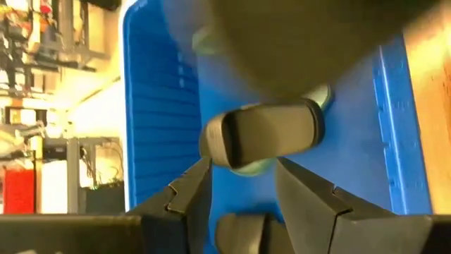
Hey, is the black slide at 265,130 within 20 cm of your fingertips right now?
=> no
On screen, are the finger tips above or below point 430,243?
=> above
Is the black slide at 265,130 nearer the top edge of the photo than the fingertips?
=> yes
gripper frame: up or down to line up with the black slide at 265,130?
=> down
